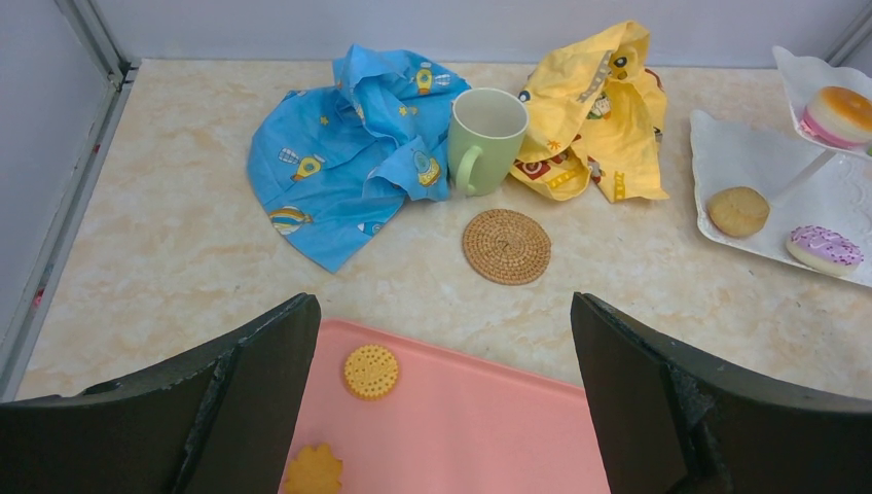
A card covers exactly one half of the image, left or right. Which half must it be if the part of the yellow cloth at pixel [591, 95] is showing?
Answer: left
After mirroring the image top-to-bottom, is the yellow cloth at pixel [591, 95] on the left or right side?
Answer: right
